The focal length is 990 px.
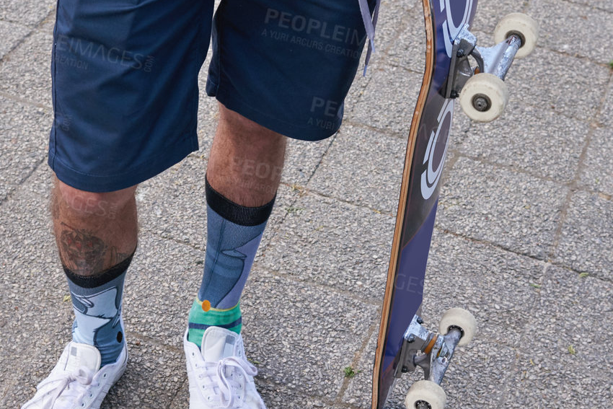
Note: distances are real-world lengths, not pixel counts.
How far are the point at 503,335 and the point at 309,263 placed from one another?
634 mm

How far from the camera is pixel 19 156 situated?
332cm

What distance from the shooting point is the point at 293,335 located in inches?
114

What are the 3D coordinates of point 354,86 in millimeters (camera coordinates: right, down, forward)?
(185, -453, 3805)

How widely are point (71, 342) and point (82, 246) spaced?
374mm

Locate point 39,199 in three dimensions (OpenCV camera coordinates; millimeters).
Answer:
(-859, -16, 3183)

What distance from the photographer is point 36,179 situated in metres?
3.25

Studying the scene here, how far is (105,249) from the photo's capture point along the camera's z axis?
234 cm

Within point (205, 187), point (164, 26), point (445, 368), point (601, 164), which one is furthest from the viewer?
point (601, 164)

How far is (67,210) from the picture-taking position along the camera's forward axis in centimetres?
228

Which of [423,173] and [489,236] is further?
[489,236]

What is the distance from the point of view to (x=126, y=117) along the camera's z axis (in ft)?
6.72

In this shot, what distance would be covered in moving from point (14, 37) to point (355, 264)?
5.48ft

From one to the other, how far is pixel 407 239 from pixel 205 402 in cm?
70

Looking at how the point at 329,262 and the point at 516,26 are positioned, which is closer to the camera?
the point at 516,26

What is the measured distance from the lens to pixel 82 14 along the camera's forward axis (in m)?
1.99

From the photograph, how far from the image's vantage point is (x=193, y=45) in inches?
83.2

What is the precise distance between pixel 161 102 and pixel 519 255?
1.53m

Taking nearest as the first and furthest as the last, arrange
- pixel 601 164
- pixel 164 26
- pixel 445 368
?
pixel 164 26
pixel 445 368
pixel 601 164

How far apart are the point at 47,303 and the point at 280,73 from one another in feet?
3.75

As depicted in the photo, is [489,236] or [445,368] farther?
[489,236]

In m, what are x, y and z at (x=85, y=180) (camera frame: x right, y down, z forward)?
(-0.47, -0.05, 2.12)

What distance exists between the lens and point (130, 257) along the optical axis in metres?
2.43
